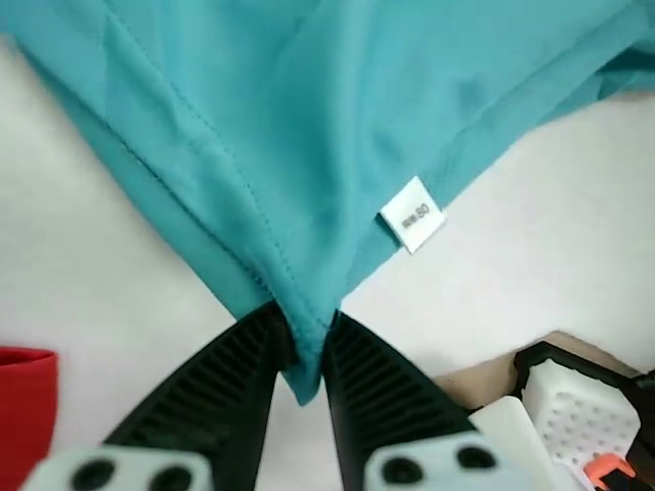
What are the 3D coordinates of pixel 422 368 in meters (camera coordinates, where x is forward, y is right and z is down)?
(0.213, 0.044, 0.056)

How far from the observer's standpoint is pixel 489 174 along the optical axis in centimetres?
17.0

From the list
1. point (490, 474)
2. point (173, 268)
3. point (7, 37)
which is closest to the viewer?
point (490, 474)

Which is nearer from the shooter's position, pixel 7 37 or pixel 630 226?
pixel 7 37

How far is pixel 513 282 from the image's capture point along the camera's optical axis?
19.4 cm

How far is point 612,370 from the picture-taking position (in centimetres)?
22.4

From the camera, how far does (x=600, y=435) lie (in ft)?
0.720

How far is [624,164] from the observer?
0.172m

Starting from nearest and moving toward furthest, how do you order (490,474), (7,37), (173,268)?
(490,474) → (7,37) → (173,268)

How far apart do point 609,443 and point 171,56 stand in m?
0.252

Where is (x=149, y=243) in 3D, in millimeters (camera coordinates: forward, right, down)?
(173, -66, -1)

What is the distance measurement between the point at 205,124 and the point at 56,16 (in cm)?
4.9

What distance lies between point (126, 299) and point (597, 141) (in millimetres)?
187

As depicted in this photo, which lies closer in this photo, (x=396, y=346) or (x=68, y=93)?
(x=68, y=93)

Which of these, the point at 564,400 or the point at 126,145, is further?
the point at 564,400

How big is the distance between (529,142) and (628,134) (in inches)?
1.45

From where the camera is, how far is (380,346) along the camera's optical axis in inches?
4.26

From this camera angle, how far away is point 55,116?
0.493 ft

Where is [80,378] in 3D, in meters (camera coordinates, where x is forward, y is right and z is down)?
(0.202, -0.107, 0.058)

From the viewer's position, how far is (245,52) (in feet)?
0.464

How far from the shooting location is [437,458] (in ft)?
0.242

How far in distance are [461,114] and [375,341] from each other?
8.5 centimetres

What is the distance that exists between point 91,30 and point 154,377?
14.0cm
